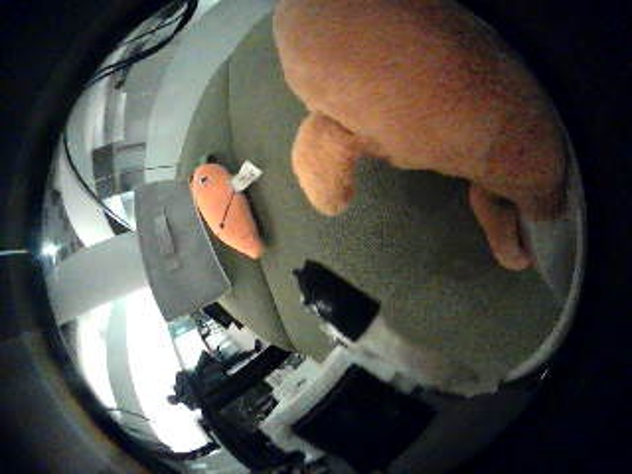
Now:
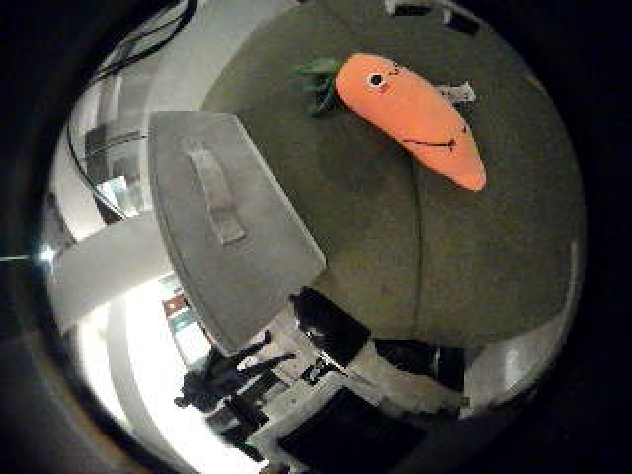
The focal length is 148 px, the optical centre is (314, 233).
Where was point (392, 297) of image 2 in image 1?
[266, 316]
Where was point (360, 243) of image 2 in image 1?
[242, 276]
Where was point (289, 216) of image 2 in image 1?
[209, 255]
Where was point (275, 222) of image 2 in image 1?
[198, 259]
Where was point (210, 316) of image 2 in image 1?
[160, 302]
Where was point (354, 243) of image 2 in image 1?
[240, 276]
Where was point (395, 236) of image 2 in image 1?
[252, 275]
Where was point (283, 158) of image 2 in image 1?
hidden
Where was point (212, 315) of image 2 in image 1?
[161, 302]
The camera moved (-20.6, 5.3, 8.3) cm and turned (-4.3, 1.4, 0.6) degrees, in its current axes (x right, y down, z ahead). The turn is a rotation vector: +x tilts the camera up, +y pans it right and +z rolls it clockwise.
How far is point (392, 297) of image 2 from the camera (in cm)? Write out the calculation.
In image 1: (266, 316)
Lens distortion: too large to triangulate
Estimated depth ≈ 18.4 cm
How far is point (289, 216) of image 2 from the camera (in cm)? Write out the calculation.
In image 1: (209, 255)
Lens distortion: too large to triangulate
Estimated depth ≈ 20.1 cm
